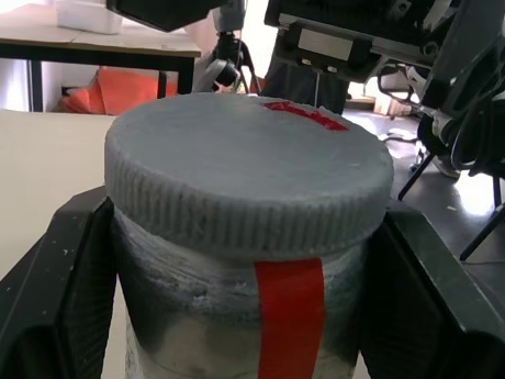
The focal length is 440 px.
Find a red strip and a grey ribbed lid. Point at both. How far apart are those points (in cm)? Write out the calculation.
Red strip: at (292, 309), depth: about 6.5 cm
Grey ribbed lid: at (260, 179), depth: about 6.4 cm
Offset across the image: about 2.0 cm
Depth offset = 6.5 - 6.4 = 0.1 cm
Straight-line distance = sqrt(offset across the image^2 + depth offset^2) = sqrt(2.0^2 + 0.1^2) = 2.0 cm
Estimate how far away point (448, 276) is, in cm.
6.2
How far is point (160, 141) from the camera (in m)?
0.074
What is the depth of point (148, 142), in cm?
7.3
